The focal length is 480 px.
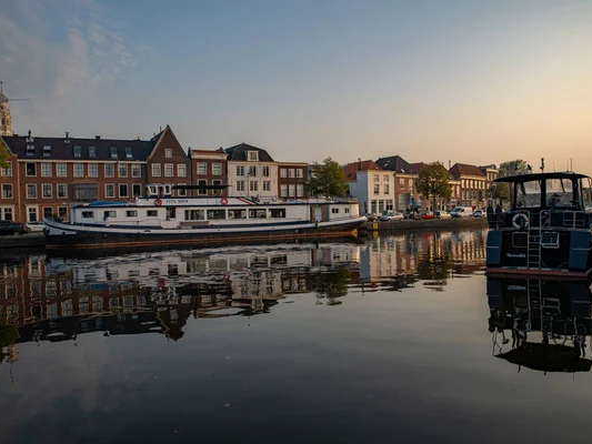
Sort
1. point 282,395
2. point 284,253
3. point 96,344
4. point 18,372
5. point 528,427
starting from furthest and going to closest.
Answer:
1. point 284,253
2. point 96,344
3. point 18,372
4. point 282,395
5. point 528,427

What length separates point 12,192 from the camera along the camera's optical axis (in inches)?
2316

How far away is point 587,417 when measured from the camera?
6.96 m

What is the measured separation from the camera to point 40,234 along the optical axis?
46163 mm

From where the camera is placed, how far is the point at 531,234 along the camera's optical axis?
19.9m

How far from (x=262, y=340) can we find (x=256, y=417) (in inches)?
163

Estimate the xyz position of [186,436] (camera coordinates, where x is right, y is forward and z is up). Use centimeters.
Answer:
(-150, 665, -294)

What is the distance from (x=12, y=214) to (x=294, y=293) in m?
53.6

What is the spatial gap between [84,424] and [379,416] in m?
4.33

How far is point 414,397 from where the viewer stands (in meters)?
7.74

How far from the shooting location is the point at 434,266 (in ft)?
81.5

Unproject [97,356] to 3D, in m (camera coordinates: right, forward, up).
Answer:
(-4.22, 10.38, -2.87)

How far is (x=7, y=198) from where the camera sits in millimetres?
58545

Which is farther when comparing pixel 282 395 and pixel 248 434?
pixel 282 395

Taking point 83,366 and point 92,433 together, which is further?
point 83,366

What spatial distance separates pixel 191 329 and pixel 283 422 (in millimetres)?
6089

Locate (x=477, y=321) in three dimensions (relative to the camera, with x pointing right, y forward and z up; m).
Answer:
(4.82, 12.75, -2.65)

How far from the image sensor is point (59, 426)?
7133 mm

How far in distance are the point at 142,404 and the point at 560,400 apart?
21.8 feet

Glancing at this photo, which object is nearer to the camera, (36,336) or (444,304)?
(36,336)

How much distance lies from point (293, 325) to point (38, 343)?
6131mm

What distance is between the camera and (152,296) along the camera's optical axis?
56.3 feet

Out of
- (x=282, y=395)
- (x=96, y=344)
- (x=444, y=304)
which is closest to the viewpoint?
(x=282, y=395)
